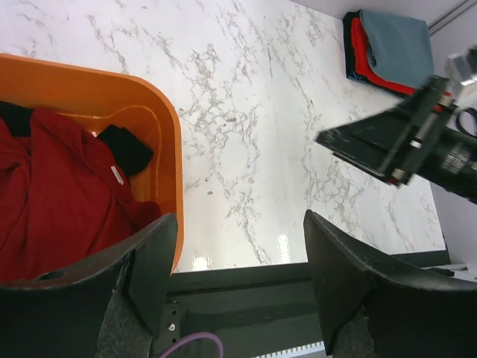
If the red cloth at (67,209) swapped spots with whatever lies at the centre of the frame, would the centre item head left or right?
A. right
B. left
B
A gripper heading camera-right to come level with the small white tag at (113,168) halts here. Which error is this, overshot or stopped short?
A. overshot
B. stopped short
A
